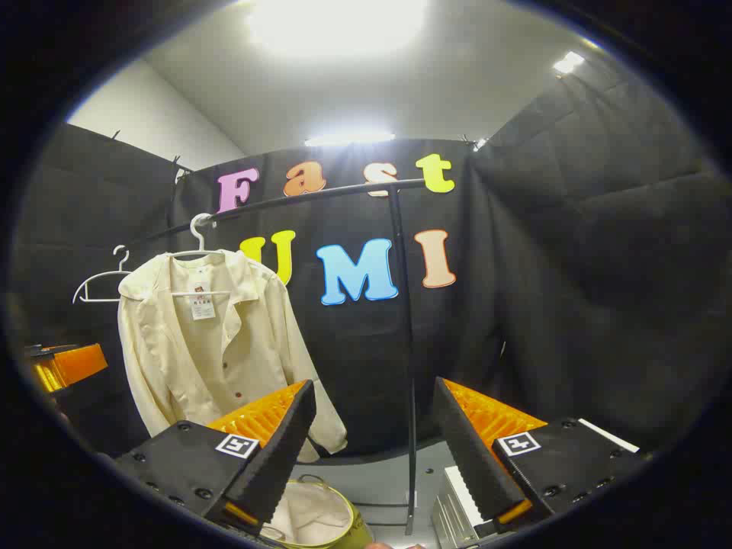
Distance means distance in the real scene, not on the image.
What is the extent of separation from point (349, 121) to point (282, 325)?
2.594 m

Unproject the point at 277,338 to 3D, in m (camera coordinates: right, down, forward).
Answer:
(-0.203, 0.164, 0.513)

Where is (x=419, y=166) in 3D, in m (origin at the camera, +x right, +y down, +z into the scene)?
(0.286, -0.665, 1.176)

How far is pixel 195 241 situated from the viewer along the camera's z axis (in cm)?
107.2

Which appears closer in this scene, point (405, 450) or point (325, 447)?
point (325, 447)

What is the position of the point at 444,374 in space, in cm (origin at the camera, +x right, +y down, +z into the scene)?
(37.9, 55.5, 105.1)

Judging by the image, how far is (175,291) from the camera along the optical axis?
387mm

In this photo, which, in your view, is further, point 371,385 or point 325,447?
point 371,385

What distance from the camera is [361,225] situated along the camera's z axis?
3.654 ft

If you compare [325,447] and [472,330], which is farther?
[472,330]

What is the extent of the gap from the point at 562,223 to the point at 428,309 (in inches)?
27.65

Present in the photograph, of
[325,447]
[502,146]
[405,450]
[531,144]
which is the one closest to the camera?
[325,447]

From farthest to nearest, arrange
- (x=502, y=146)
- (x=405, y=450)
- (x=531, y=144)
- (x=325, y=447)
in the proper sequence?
(x=405, y=450) > (x=502, y=146) > (x=531, y=144) > (x=325, y=447)

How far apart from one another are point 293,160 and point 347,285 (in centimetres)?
85.1

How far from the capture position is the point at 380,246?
3.593 ft

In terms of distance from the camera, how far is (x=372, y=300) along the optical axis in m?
1.060

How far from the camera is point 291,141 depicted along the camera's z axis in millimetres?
2348

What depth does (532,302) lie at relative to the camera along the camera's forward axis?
2.455ft

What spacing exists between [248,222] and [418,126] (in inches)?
90.91

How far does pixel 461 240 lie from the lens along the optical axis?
3.575 ft

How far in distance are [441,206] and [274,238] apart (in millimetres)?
833

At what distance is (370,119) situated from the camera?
213.8cm

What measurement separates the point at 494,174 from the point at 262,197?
116.9cm
